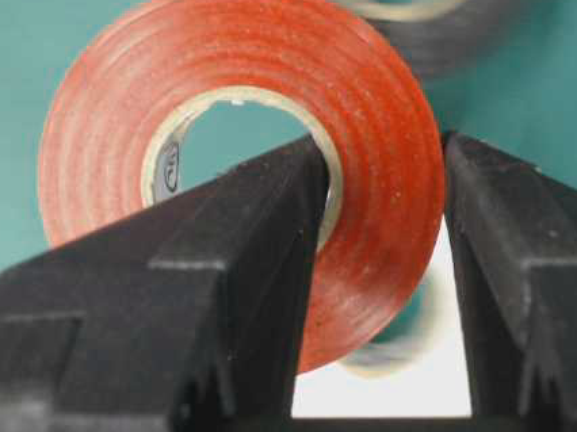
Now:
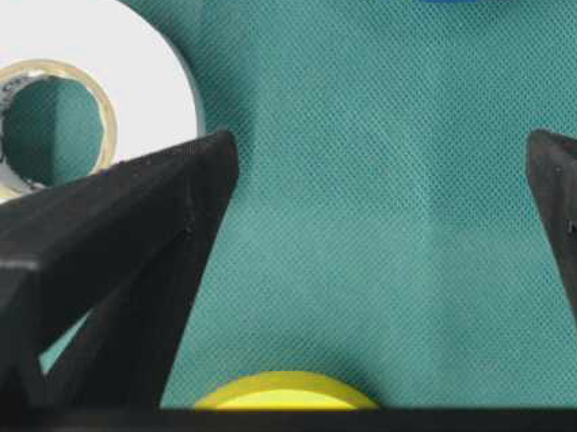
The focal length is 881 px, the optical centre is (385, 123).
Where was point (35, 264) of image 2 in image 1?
on the gripper
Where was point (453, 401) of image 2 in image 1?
out of view
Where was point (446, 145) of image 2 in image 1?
out of view
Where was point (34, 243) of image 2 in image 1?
on the gripper
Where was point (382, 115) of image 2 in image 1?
out of view
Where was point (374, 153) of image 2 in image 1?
out of view
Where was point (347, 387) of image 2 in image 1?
out of view
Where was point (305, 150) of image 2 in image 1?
out of view
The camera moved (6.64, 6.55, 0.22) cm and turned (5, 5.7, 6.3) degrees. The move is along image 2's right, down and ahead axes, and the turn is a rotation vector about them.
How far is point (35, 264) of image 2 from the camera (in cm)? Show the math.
In image 1: it moves with the camera, so can't triangulate
Depth ≈ 8.9 cm
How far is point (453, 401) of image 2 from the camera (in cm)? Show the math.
In image 1: out of view, so can't triangulate
Depth ≈ 24.1 cm
